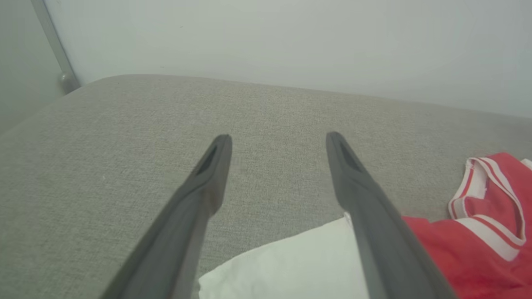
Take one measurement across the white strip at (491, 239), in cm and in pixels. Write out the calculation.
Real size: about 4.5 cm
Endpoints: (463, 218), (515, 257)
Apparent size = sqrt((515 - 463)^2 + (257 - 218)^2) = 65 px
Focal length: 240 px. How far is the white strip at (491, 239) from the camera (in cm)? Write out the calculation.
Depth = focal length * real size / apparent size = 240 * 4.5 / 65 = 16.6 cm
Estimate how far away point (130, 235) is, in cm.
18.4
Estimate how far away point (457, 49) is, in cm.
54.2
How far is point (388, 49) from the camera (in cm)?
55.5
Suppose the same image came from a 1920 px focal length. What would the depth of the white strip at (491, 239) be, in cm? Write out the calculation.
Depth = focal length * real size / apparent size = 1920 * 4.5 / 65 = 132.9 cm
